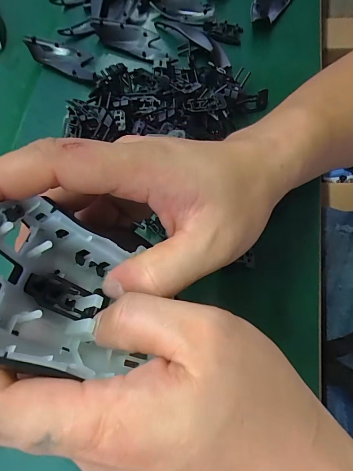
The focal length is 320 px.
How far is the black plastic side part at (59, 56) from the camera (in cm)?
32.9
